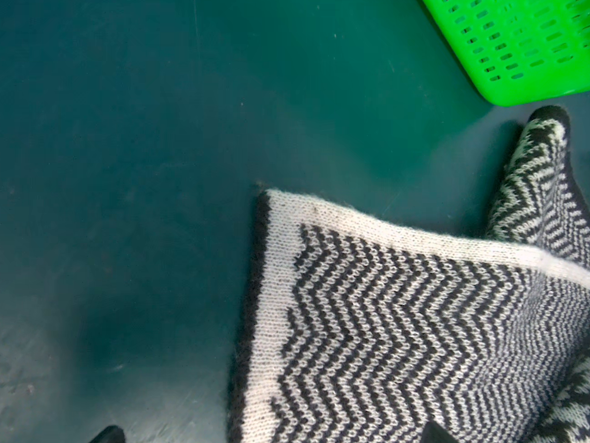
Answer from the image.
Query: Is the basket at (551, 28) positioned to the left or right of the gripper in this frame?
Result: Easy: right.
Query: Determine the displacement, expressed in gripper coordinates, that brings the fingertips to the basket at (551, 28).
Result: Move the gripper 14.2 cm to the right, 11.0 cm up and 12.3 cm forward.
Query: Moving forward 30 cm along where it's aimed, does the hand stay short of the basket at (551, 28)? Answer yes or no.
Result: No.
